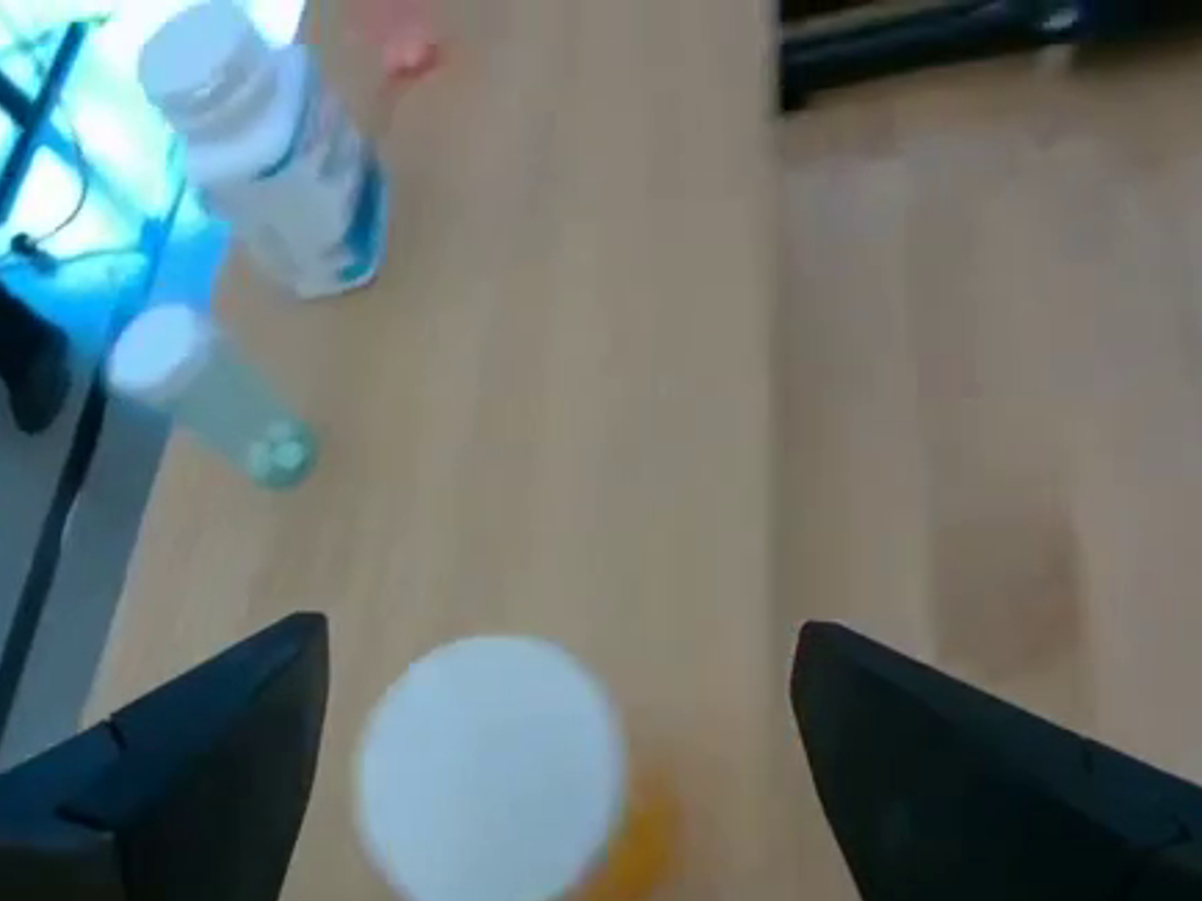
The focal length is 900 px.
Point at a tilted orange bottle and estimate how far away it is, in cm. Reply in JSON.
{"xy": [490, 780], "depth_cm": 14.2}
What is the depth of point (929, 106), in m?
0.415
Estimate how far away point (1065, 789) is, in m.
0.062
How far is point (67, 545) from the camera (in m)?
1.772
